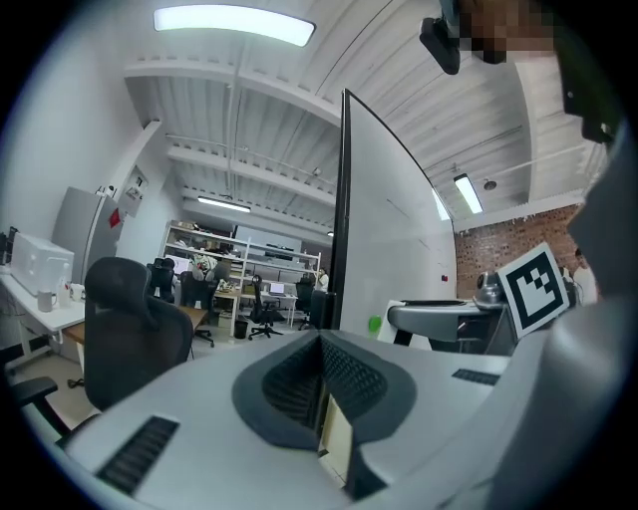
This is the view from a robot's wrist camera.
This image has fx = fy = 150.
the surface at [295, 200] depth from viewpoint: 366 cm
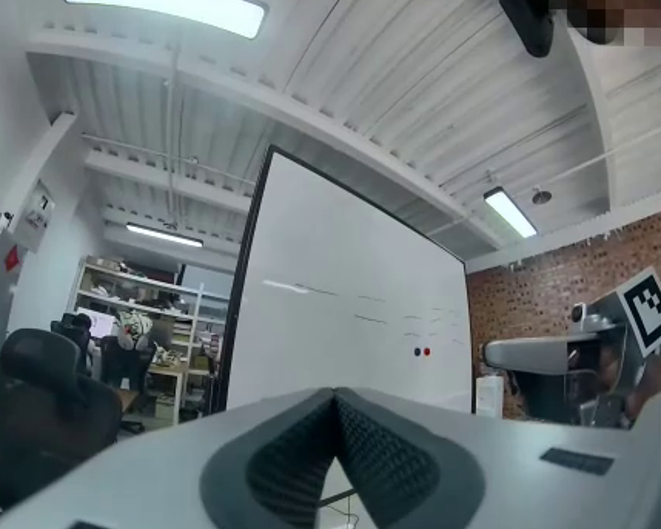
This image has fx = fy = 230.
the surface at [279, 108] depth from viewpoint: 157 cm
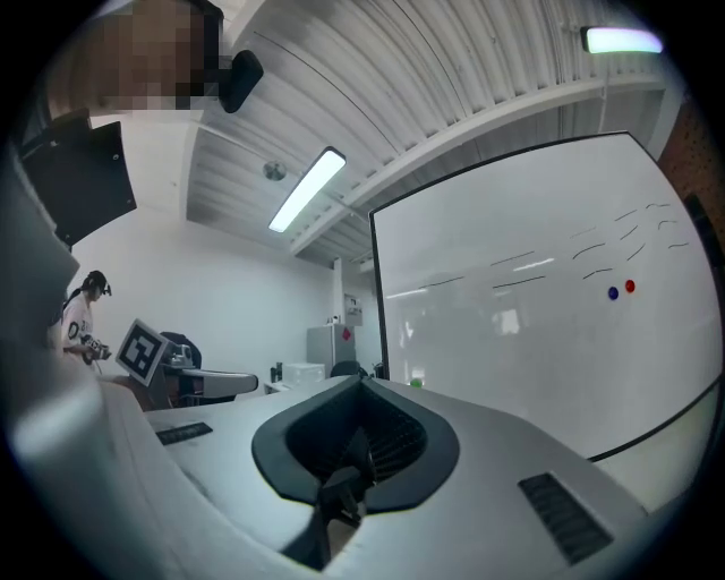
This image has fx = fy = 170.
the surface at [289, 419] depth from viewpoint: 6 cm
